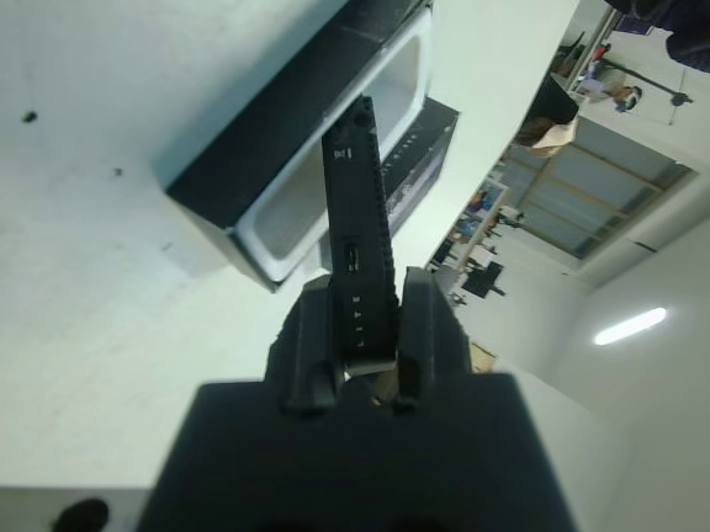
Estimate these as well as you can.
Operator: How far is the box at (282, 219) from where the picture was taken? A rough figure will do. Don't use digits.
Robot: One hundred thirty-one millimetres
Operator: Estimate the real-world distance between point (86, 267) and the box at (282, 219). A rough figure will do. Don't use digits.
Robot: Fifty-nine millimetres
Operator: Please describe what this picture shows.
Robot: A gripper holds a slim black object marked with the word "LITE" near an open black and white box on a white surface, with a room visible in the background.
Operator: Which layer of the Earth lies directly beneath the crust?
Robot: The mantle
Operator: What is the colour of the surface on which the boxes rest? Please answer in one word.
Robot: White
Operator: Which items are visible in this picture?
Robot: A black gripper, a slim black object with white lettering, dark boxes, a white surface, a window and a ceiling light are visible.
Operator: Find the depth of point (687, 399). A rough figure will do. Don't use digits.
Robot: Two thousand four hundred thirty-six millimetres
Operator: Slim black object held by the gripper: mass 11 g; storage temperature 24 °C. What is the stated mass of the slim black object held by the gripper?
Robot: 11 g
